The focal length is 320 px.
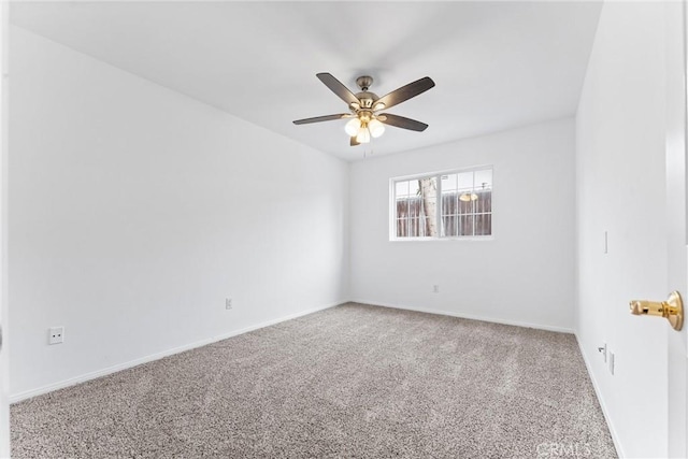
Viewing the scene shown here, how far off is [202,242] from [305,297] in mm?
1735

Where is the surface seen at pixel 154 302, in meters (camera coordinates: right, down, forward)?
(-1.63, 0.63, 2.71)

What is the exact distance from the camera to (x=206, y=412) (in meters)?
1.87

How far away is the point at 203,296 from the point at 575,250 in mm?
3882

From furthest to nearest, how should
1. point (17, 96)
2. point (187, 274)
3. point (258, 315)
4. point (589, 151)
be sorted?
point (258, 315), point (187, 274), point (589, 151), point (17, 96)

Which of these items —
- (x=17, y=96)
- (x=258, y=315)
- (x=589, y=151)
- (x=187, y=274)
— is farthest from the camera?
(x=258, y=315)

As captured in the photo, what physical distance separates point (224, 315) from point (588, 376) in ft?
10.5

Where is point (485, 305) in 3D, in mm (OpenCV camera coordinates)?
(1787, 965, 4000)

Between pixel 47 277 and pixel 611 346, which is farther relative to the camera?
pixel 47 277

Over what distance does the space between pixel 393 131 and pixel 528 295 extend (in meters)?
2.52

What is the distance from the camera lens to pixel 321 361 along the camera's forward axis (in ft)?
8.71

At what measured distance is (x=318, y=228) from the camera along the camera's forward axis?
464cm

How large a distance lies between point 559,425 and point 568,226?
2435 mm

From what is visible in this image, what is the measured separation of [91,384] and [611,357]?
3.28 meters

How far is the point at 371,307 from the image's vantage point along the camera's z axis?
472cm

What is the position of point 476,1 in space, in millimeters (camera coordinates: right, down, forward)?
(761, -1306, 1813)

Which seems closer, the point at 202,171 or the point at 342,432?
the point at 342,432

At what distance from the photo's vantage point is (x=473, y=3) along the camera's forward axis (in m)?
1.83

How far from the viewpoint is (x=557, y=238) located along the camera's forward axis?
11.6 feet

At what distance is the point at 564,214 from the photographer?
138 inches

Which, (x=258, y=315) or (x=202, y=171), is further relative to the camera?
(x=258, y=315)

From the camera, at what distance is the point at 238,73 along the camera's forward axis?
8.55ft

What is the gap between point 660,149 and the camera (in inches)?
40.5
